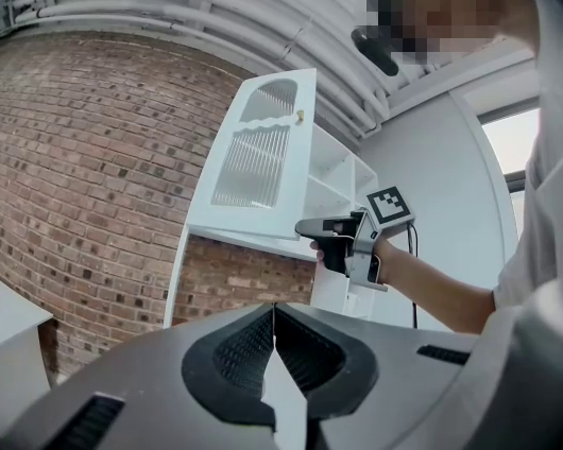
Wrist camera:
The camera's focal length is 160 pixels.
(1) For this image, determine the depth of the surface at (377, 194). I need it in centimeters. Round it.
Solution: 23 centimeters
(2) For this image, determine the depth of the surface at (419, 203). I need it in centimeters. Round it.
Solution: 99 centimeters
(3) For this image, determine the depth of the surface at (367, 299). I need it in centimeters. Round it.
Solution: 84 centimeters
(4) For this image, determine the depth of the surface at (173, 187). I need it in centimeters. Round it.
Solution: 64 centimeters
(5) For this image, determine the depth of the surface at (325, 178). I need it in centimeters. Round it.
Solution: 103 centimeters
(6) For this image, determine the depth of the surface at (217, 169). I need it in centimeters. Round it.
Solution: 42 centimeters
